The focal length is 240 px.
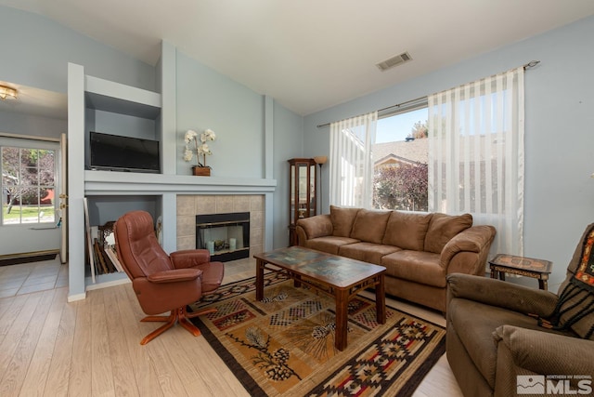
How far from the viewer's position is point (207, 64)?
3686 mm

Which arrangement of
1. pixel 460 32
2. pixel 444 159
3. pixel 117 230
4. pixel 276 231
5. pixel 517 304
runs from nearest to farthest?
pixel 517 304 < pixel 117 230 < pixel 460 32 < pixel 444 159 < pixel 276 231

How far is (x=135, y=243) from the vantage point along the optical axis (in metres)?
2.07

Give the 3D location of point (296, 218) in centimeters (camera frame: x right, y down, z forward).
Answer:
(-1, 38, 444)

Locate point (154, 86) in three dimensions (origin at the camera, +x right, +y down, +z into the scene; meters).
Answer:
(-2.29, -1.80, 3.86)

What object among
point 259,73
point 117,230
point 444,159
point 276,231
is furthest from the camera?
point 276,231

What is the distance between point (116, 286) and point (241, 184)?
2.10m

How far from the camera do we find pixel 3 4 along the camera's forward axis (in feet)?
9.12

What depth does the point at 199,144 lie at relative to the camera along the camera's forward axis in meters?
3.62

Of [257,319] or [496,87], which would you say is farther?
[496,87]

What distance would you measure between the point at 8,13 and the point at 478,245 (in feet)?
18.5

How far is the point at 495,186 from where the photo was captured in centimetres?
265

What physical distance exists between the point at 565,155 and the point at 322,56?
277cm

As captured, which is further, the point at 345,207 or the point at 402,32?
the point at 345,207

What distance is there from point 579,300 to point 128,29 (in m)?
4.81

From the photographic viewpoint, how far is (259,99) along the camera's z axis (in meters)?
4.32

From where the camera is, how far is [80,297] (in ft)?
8.45

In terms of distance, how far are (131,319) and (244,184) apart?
2.32 metres

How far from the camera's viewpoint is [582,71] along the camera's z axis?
221 centimetres

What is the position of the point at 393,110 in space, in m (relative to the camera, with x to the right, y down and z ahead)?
(1.43, -1.30, 3.55)

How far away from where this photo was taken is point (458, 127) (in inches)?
114

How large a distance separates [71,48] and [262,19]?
2.63 meters

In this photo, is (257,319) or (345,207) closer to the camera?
(257,319)
